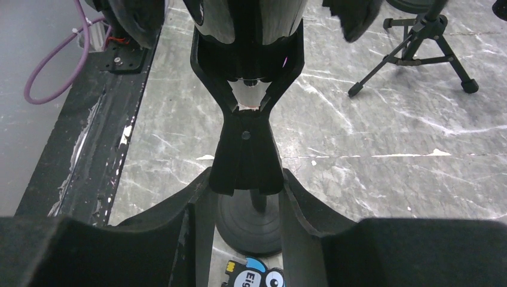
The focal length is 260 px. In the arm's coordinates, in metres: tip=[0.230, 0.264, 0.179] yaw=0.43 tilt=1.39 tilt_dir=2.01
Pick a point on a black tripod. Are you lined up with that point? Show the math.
Black tripod: pixel (430, 22)
Where the gripper would land if it went straight down: (248, 174)
Offset right in the picture ≈ 0.219 m
Offset up in the picture ≈ 0.236 m
Picture right, in the arm's axes = (cos(yaw), sin(yaw)) = (cos(0.43), sin(0.43)) = (0.909, 0.417)
Picture up, in the arm's axes = (-sin(yaw), cos(yaw)) = (-0.417, 0.909)
Move = offset right × picture right + offset up × picture up = 0.219 × (0.909, 0.417) + 0.236 × (-0.417, 0.909) = (0.101, 0.306) m
New position = tip + move = (0.230, 0.264) + (0.101, 0.306) = (0.331, 0.570) m
Length of the move = √(0.101² + 0.306²) = 0.322 m
Lined up (within 0.02 m)? 0.322 ≥ 0.02, so no
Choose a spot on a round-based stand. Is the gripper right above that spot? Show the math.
Round-based stand: pixel (249, 211)
Where the gripper would land if it went straight down: (248, 174)
Offset right in the picture ≈ -0.013 m
Offset up in the picture ≈ 0.022 m (as if seen from straight overhead; perspective puts the point's pixel below the landing spot)
Picture right, in the arm's axes = (cos(yaw), sin(yaw)) = (cos(0.43), sin(0.43)) = (0.909, 0.417)
Picture up, in the arm's axes = (-sin(yaw), cos(yaw)) = (-0.417, 0.909)
Move = offset right × picture right + offset up × picture up = -0.013 × (0.909, 0.417) + 0.022 × (-0.417, 0.909) = (-0.021, 0.015) m
New position = tip + move = (0.230, 0.264) + (-0.021, 0.015) = (0.209, 0.279) m
Length of the move = √((-0.021)² + 0.015²) = 0.026 m
Lined up (within 0.02 m)? 0.026 ≥ 0.02, so no
